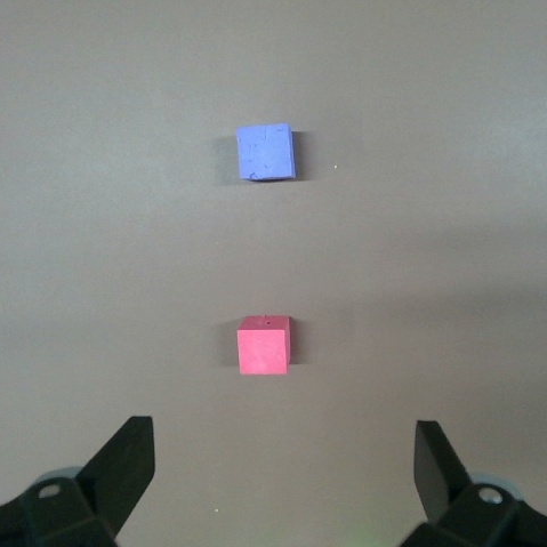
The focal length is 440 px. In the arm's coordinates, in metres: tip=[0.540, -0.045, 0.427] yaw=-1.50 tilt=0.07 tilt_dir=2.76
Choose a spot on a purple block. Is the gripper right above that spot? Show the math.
Purple block: at (265, 144)
Spot straight below the gripper: (315, 276)
Gap right in the picture ≈ -0.053 m
Gap up in the picture ≈ 0.162 m
Picture right, in the arm's axes = (cos(yaw), sin(yaw)) = (cos(-1.50), sin(-1.50)) = (0.071, -0.997)
Picture up, in the arm's axes = (-sin(yaw), cos(yaw)) = (0.997, 0.071)
Move = gap right × picture right + gap up × picture up = -0.053 × (0.071, -0.997) + 0.162 × (0.997, 0.071) = (0.158, 0.064) m
New position = tip + move = (0.540, -0.045) + (0.158, 0.064) = (0.698, 0.019) m
Length of the move = √(0.158² + 0.064²) = 0.170 m
Lined up (within 0.02 m)? 0.170 ≥ 0.02, so no
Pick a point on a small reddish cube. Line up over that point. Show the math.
Small reddish cube: at (262, 335)
Spot straight below the gripper: (315, 276)
Gap right in the picture ≈ -0.066 m
Gap up in the picture ≈ -0.066 m
Picture right, in the arm's axes = (cos(yaw), sin(yaw)) = (cos(-1.50), sin(-1.50)) = (0.071, -0.997)
Picture up, in the arm's axes = (-sin(yaw), cos(yaw)) = (0.997, 0.071)
Move = gap right × picture right + gap up × picture up = -0.066 × (0.071, -0.997) + (-0.066) × (0.997, 0.071) = (-0.070, 0.061) m
New position = tip + move = (0.540, -0.045) + (-0.070, 0.061) = (0.470, 0.016) m
Length of the move = √((-0.070)² + 0.061²) = 0.093 m
Lined up before the move (within 0.02 m)? 0.093 ≥ 0.02, so no
